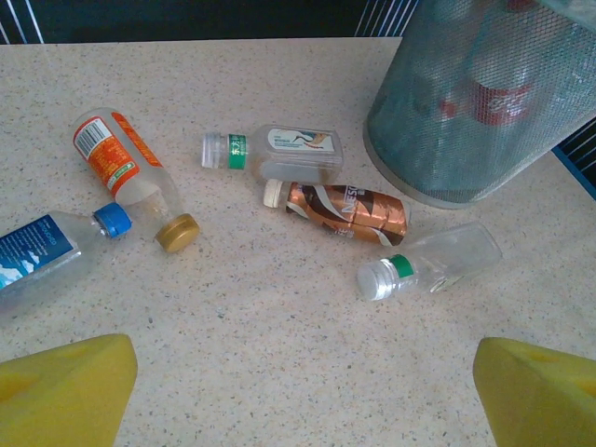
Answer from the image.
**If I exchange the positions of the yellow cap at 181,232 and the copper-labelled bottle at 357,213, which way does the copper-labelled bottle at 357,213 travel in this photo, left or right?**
Left.

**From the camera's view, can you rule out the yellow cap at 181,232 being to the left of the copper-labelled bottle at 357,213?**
No.

